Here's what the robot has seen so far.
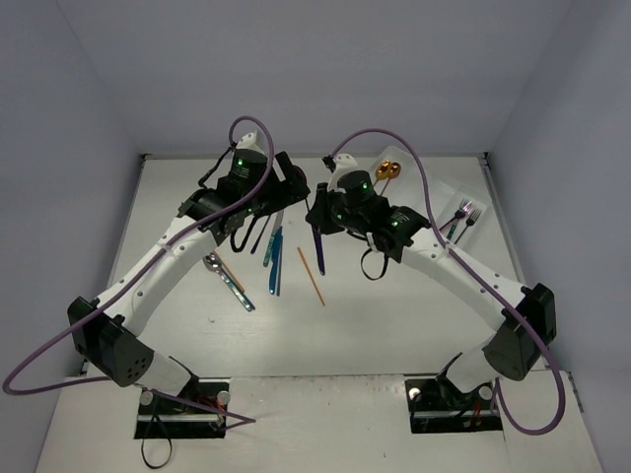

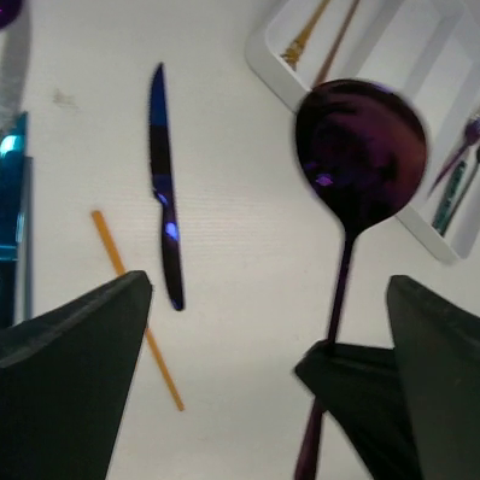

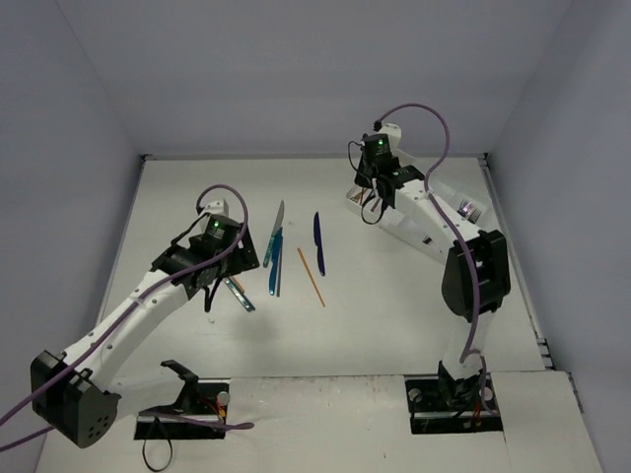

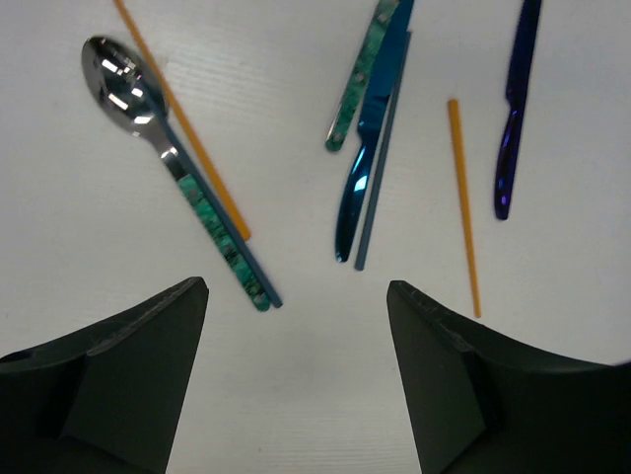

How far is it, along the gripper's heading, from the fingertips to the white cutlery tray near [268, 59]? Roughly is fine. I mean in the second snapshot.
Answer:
around 310 millimeters
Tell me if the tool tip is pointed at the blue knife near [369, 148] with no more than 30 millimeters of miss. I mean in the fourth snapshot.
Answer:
nope
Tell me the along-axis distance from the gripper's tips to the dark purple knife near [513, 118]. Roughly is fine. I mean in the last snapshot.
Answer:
around 200 millimeters
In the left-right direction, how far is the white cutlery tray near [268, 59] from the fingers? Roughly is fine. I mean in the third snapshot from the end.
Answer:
left by 13 millimeters
